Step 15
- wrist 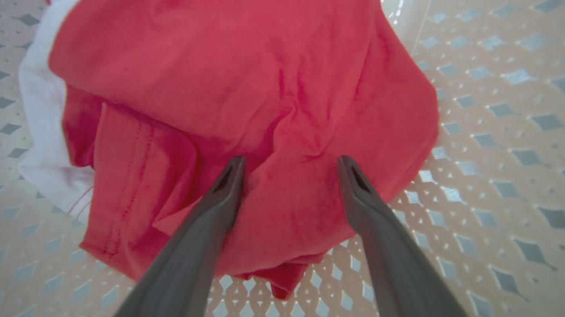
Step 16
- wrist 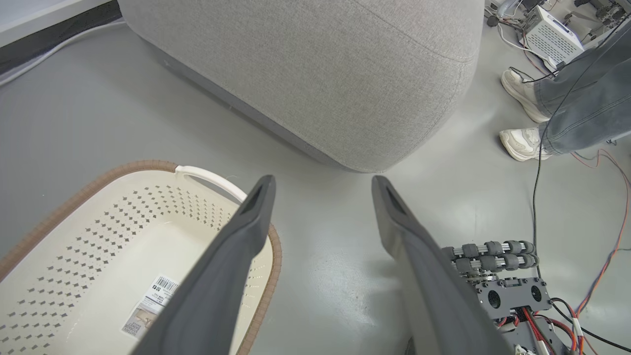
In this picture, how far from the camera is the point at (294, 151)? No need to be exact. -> Roughly 47 cm.
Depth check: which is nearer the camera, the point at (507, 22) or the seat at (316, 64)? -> The seat at (316, 64).
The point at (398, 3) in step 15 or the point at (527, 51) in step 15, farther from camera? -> The point at (398, 3) in step 15.
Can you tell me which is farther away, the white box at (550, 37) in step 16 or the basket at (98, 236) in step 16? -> The white box.
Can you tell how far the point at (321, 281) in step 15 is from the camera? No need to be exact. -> Roughly 13 cm.
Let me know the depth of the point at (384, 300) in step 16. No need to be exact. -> Roughly 41 cm.
